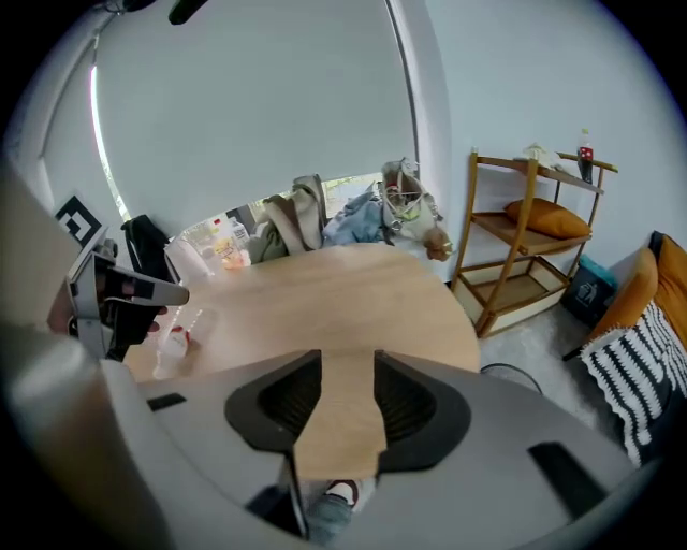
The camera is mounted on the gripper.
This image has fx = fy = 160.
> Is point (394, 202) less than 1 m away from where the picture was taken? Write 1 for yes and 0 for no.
1
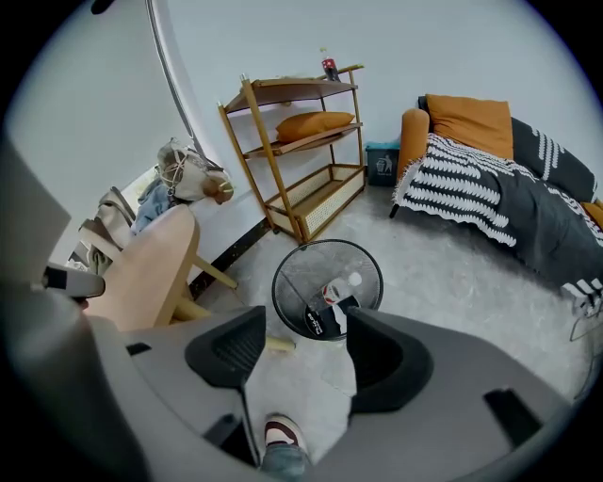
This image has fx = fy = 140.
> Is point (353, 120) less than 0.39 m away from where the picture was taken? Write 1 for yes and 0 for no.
0
